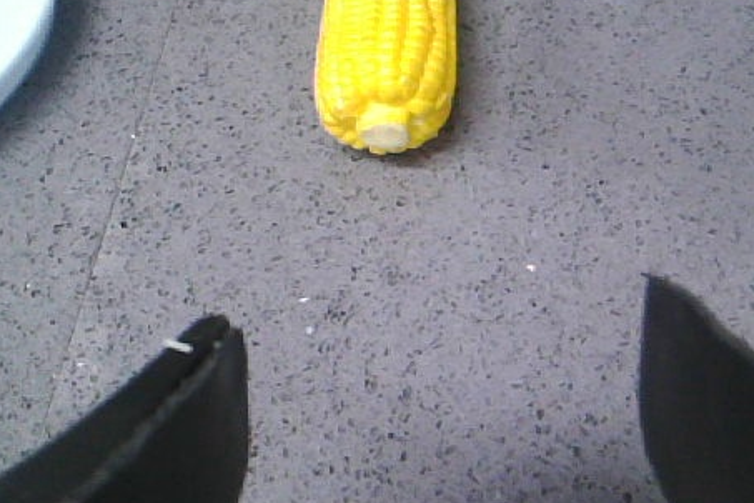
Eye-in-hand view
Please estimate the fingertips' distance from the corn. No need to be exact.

About 18 cm.

